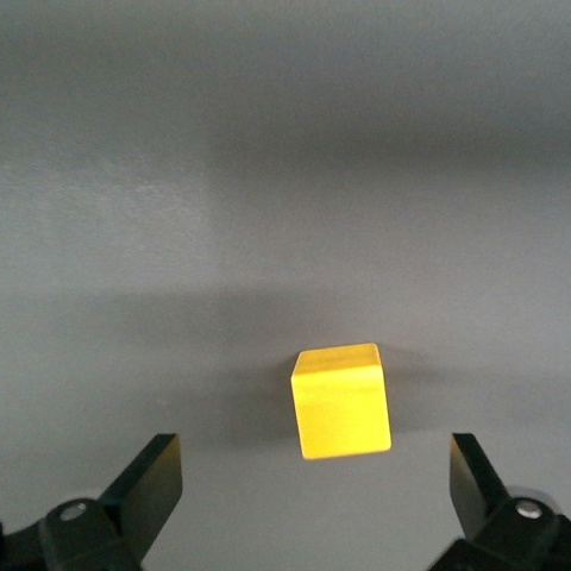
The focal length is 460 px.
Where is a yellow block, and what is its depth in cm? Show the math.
Location: (337, 381)
Opposite edges: (295, 406), (385, 396)
Size in pixels = sqrt((385 - 295)**2 + (406 - 396)**2) = 91 px
Real size ~ 4.9 cm
Distance from the camera = focal length * real size / size in pixels = 460 * 4.9 / 91 = 24.8 cm
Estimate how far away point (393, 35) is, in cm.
27.0
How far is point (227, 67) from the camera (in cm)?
27.3
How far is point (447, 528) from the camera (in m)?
0.314
